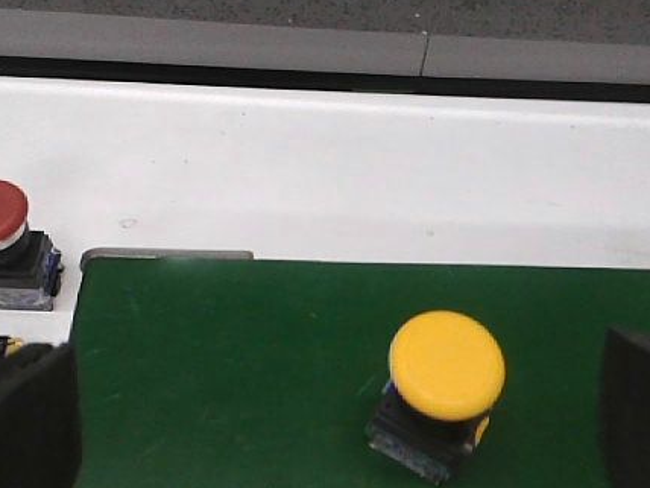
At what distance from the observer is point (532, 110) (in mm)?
505

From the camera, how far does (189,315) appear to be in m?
0.332

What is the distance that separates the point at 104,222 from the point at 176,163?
2.35 inches

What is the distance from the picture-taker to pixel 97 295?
0.335 metres

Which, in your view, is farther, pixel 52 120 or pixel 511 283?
pixel 52 120

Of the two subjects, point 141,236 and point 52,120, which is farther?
point 52,120

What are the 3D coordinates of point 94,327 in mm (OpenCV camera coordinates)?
(-100, 36, 327)

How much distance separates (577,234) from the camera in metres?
0.447

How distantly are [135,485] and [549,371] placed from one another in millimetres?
176

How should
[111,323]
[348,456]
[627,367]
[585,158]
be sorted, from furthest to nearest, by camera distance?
[585,158] > [111,323] > [348,456] > [627,367]

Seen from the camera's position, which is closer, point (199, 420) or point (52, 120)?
point (199, 420)

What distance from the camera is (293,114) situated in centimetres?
49.5

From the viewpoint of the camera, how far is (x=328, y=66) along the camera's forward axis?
1.655ft

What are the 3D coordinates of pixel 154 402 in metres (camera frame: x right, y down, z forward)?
(-0.070, 0.065, 0.310)

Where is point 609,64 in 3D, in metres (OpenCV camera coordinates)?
(0.190, -0.120, 0.493)

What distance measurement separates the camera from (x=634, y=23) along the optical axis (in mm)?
447

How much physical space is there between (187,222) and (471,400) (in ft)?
0.803

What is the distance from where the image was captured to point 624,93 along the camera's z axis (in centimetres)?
51.7

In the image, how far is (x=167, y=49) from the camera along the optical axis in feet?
1.614

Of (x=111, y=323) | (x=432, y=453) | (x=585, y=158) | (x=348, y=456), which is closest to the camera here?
(x=432, y=453)

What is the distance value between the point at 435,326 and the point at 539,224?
218 mm

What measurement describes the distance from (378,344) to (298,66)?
246 mm

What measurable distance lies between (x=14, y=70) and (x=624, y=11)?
39.7cm
